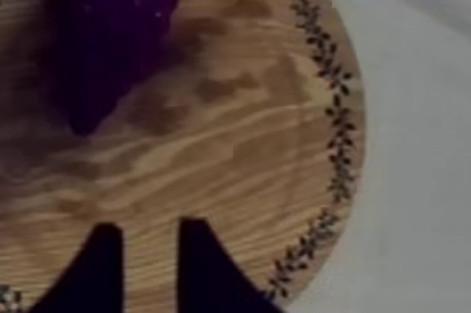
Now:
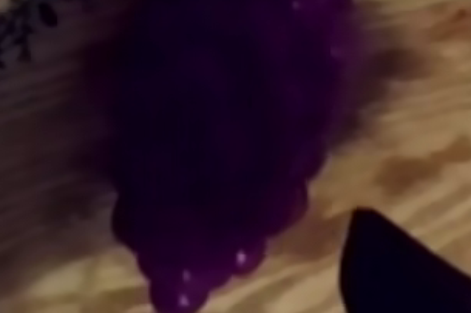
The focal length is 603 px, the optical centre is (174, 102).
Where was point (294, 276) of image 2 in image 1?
[148, 144]
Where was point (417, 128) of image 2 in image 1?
[218, 62]
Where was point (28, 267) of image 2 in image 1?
out of view
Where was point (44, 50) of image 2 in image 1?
out of view
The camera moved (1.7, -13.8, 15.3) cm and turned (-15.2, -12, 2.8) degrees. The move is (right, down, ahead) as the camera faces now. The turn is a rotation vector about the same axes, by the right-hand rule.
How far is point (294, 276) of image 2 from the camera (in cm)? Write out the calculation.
In image 1: (148, 144)
Lens distortion: too large to triangulate
Depth ≈ 21.2 cm
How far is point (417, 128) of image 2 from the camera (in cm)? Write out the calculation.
In image 1: (218, 62)
Lens distortion: too large to triangulate
Depth ≈ 20.1 cm
